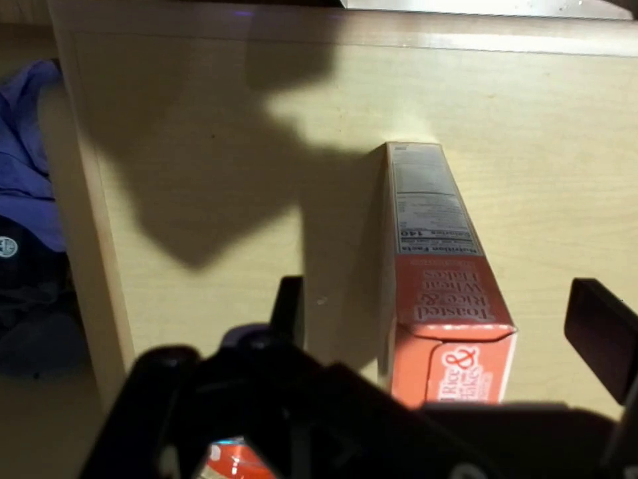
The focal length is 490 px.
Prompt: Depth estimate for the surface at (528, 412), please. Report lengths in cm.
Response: Around 9.3 cm.

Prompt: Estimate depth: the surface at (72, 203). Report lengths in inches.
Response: Maybe 21.8 in.

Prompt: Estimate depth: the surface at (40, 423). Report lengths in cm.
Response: About 83.9 cm.

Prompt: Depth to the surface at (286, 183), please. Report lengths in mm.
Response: Roughly 465 mm.

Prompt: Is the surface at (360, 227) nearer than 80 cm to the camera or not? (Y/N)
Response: Y

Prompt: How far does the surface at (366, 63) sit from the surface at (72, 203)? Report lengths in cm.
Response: That's roughly 35.9 cm.

